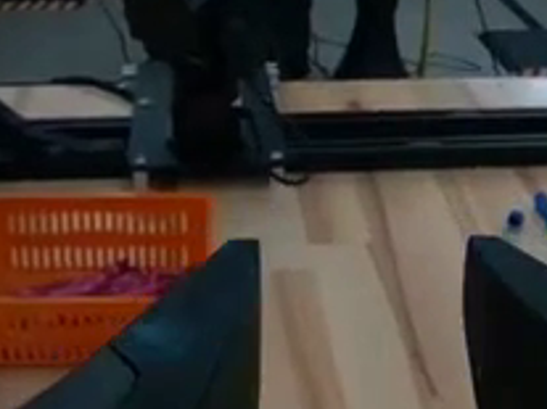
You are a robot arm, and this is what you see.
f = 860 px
Estimate depth: the spot at column 210, row 117. Give it in centimetres. Round it. Just the number.

68

Between the spot at column 146, row 233 and the spot at column 328, row 143, which is at greater depth?

spot at column 328, row 143

Could you estimate how far the spot at column 173, row 370 is from the camera, in centimetres? Round it. Just the number.

7

Is the spot at column 447, row 162 nearer than 100 cm to the camera or not? True or false?

True.

Check whether the distance from the camera to the spot at column 231, row 93 exceeds 50 cm. True or false?

True.

In this picture, how far from the camera is the spot at column 395, row 397, in centimetres? Round it. Just the number.

49

